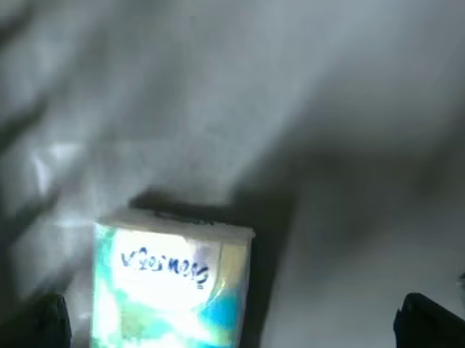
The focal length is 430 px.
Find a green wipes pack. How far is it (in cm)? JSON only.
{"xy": [170, 261], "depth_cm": 14.0}
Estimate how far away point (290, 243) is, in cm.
16.2
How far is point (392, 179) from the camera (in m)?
0.15
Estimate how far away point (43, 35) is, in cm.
15.9
